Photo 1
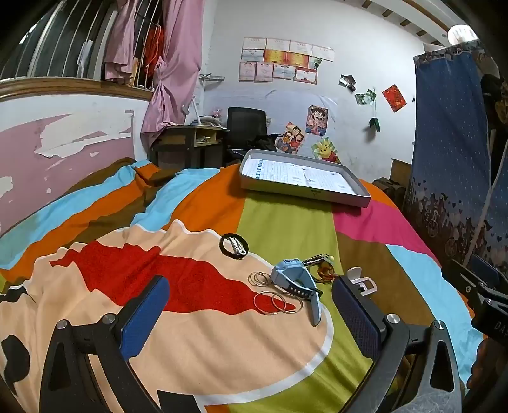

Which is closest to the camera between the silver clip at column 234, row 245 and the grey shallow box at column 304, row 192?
silver clip
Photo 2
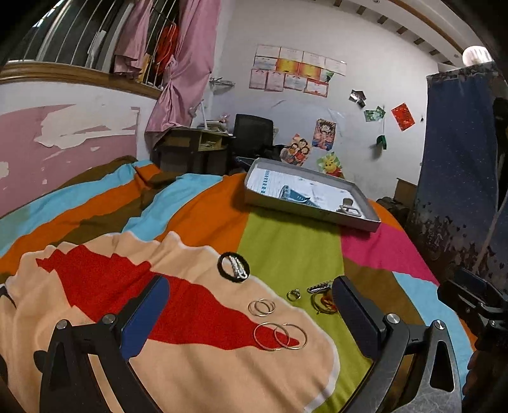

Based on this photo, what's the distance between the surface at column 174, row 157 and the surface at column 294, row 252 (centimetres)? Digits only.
121.8
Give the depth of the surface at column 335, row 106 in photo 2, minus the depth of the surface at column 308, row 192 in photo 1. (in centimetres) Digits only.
146.8
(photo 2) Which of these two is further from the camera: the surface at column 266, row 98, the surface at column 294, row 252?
surface at column 266, row 98
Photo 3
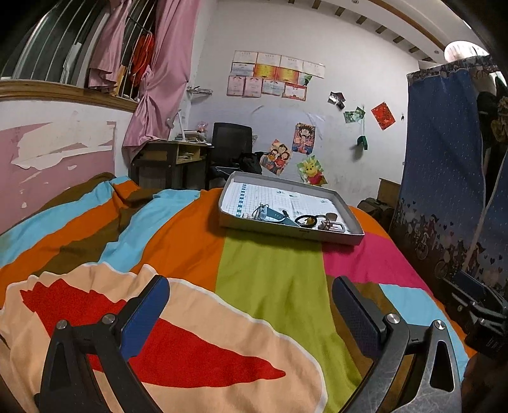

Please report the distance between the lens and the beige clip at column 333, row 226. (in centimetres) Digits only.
43.7
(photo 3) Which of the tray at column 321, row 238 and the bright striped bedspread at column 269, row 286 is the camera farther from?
tray
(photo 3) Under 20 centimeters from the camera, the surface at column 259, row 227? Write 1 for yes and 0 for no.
0
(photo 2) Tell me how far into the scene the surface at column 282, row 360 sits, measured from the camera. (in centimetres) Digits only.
17.5
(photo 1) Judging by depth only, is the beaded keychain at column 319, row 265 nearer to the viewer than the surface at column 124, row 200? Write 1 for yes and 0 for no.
1
